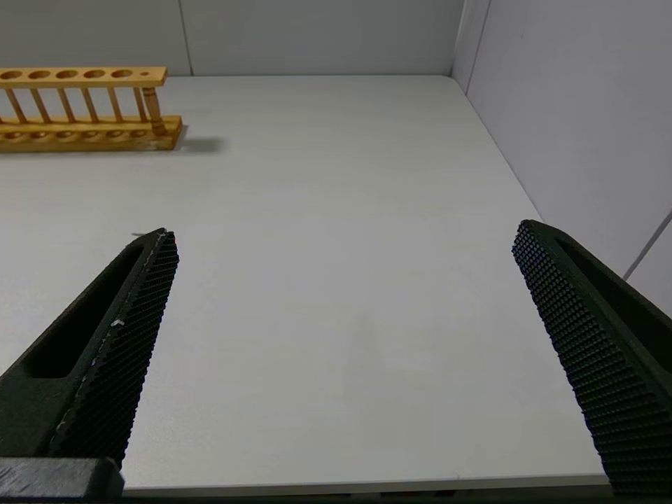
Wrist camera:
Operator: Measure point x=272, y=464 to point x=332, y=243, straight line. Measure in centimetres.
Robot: 22.5
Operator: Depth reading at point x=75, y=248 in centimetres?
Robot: 37.6
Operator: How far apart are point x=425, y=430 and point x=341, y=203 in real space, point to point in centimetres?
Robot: 26.6
